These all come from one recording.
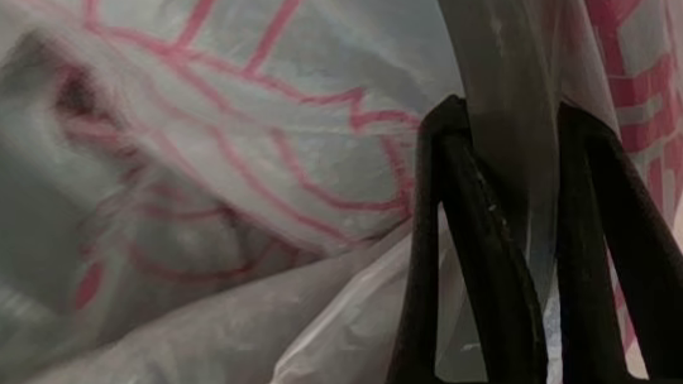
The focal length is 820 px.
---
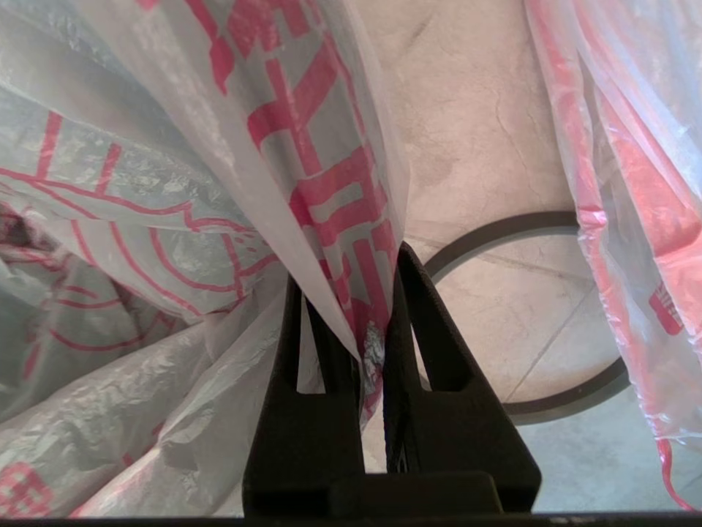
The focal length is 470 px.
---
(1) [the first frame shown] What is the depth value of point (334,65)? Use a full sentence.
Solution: Along the camera's viewing axis, point (334,65) is 5.7 inches out.
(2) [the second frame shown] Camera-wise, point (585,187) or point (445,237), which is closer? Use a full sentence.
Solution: Out of point (585,187) and point (445,237), closest to the camera is point (585,187).
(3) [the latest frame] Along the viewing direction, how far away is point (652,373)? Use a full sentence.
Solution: Measured from the camera, point (652,373) is 13.6 inches away.
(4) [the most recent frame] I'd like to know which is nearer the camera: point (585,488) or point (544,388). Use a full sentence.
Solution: Of point (544,388) and point (585,488), the one nearer the lens is point (544,388).
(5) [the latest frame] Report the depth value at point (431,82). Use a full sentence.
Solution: Point (431,82) sits 12.5 inches from the camera.
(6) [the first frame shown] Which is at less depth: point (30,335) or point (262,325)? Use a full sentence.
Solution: Of point (30,335) and point (262,325), nearest the camera position is point (262,325).
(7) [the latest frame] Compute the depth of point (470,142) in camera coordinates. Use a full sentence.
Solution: Point (470,142) is at a depth of 13.8 inches.
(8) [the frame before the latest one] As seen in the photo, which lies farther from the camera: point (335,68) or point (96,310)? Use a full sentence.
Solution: Out of point (335,68) and point (96,310), the one further from the camera is point (96,310).
